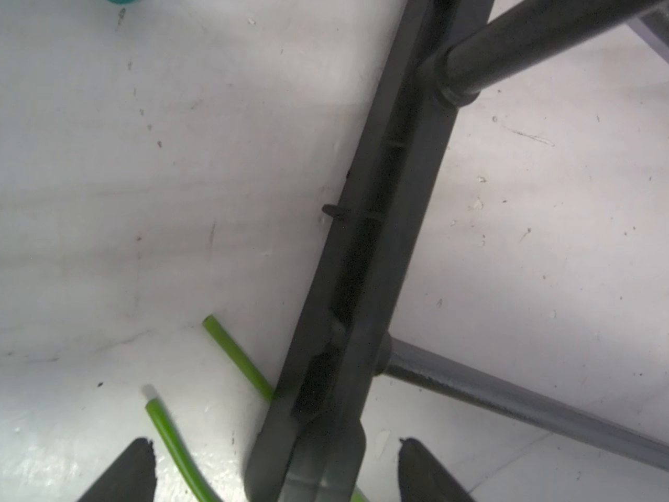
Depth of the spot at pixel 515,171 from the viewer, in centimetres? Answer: Approximately 18.1 centimetres.
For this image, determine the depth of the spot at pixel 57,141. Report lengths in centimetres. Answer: Approximately 9.9 centimetres.
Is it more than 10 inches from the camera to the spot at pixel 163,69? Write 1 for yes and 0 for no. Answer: 0
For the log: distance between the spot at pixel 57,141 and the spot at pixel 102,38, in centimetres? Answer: Approximately 3.5 centimetres.
